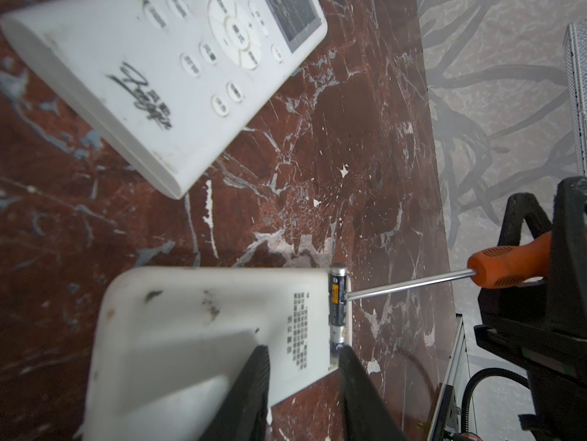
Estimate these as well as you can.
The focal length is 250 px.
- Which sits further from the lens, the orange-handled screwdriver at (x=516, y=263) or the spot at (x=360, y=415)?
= orange-handled screwdriver at (x=516, y=263)
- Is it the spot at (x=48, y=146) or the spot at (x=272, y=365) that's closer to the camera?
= spot at (x=48, y=146)
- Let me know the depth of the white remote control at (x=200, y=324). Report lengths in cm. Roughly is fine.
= 8
